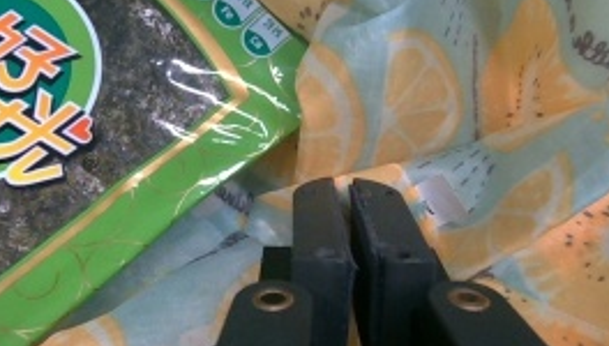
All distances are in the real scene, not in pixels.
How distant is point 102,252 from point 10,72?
43 mm

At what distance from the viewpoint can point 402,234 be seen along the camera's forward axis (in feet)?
0.263

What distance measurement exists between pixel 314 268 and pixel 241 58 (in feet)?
0.183

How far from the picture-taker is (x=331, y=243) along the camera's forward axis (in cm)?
7.9

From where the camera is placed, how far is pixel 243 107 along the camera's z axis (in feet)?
0.355

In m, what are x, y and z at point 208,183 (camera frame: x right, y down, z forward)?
(-0.019, 0.002, 0.102)

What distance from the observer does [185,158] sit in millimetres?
103

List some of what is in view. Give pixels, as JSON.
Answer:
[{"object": "cloth", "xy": [561, 86]}]

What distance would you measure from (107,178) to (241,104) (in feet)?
0.103

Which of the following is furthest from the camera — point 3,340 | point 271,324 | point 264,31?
point 264,31

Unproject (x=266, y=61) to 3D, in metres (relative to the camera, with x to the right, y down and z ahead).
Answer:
(-0.008, -0.025, 0.112)

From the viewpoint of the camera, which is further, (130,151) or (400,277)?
(130,151)

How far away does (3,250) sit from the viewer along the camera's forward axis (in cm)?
9.1

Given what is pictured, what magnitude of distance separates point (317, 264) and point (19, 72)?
7.5 cm

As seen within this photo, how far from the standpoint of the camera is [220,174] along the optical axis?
0.103 metres

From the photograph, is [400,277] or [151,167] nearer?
[400,277]

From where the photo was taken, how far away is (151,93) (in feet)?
0.348

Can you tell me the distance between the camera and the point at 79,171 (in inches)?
3.88
